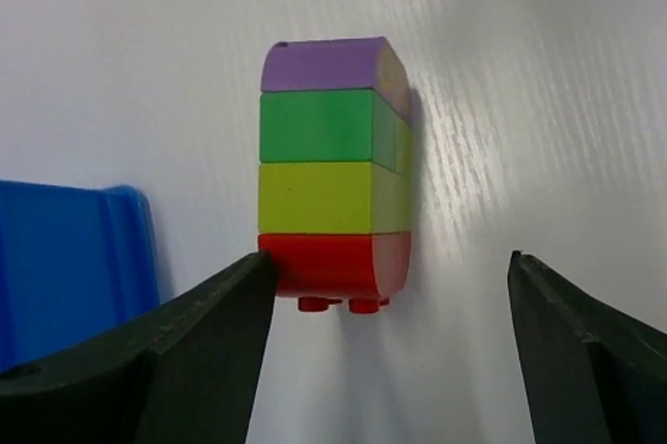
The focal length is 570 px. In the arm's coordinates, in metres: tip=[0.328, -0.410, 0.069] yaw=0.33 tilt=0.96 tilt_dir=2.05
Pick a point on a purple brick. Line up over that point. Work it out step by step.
Purple brick: pixel (331, 63)
Where the gripper would land: (397, 268)
Gap right in the image ≈ -0.015 m
Gap up in the image ≈ 0.056 m
Image right, in the arm's axes = (cos(yaw), sin(yaw)) = (cos(0.33), sin(0.33)) = (0.946, 0.324)
Image up, in the arm's axes = (-sin(yaw), cos(yaw)) = (-0.324, 0.946)
Move = gap right × image right + gap up × image up = -0.015 × (0.946, 0.324) + 0.056 × (-0.324, 0.946) = (-0.032, 0.048) m
New position = tip + move = (0.328, -0.410) + (-0.032, 0.048) = (0.296, -0.362) m
Length of the move = √((-0.032)² + 0.048²) = 0.058 m
Lined up before moving (within 0.02 m)? 0.058 ≥ 0.02, so no
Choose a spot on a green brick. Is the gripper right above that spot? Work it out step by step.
Green brick: pixel (331, 124)
Where the gripper would land: (397, 268)
Gap right in the image ≈ -0.014 m
Gap up in the image ≈ 0.039 m
Image right, in the arm's axes = (cos(yaw), sin(yaw)) = (cos(0.33), sin(0.33)) = (0.946, 0.324)
Image up, in the arm's axes = (-sin(yaw), cos(yaw)) = (-0.324, 0.946)
Move = gap right × image right + gap up × image up = -0.014 × (0.946, 0.324) + 0.039 × (-0.324, 0.946) = (-0.026, 0.032) m
New position = tip + move = (0.328, -0.410) + (-0.026, 0.032) = (0.302, -0.378) m
Length of the move = √((-0.026)² + 0.032²) = 0.041 m
Lined up (within 0.02 m)? 0.041 ≥ 0.02, so no
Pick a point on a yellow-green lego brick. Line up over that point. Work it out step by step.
Yellow-green lego brick: pixel (312, 196)
Where the gripper would land: (397, 268)
Gap right in the image ≈ -0.020 m
Gap up in the image ≈ 0.019 m
Image right, in the arm's axes = (cos(yaw), sin(yaw)) = (cos(0.33), sin(0.33)) = (0.946, 0.324)
Image up, in the arm's axes = (-sin(yaw), cos(yaw)) = (-0.324, 0.946)
Move = gap right × image right + gap up × image up = -0.020 × (0.946, 0.324) + 0.019 × (-0.324, 0.946) = (-0.025, 0.011) m
New position = tip + move = (0.328, -0.410) + (-0.025, 0.011) = (0.303, -0.399) m
Length of the move = √((-0.025)² + 0.011²) = 0.027 m
Lined up before moving (within 0.02 m)? 0.027 ≥ 0.02, so no
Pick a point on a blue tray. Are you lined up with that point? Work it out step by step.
Blue tray: pixel (51, 260)
Where the gripper would land: (397, 268)
Gap right in the image ≈ -0.108 m
Gap up in the image ≈ 0.002 m
Image right, in the arm's axes = (cos(yaw), sin(yaw)) = (cos(0.33), sin(0.33)) = (0.946, 0.324)
Image up, in the arm's axes = (-sin(yaw), cos(yaw)) = (-0.324, 0.946)
Move = gap right × image right + gap up × image up = -0.108 × (0.946, 0.324) + 0.002 × (-0.324, 0.946) = (-0.103, -0.033) m
New position = tip + move = (0.328, -0.410) + (-0.103, -0.033) = (0.225, -0.443) m
Length of the move = √((-0.103)² + (-0.033)²) = 0.108 m
Lined up (within 0.02 m)? 0.108 ≥ 0.02, so no
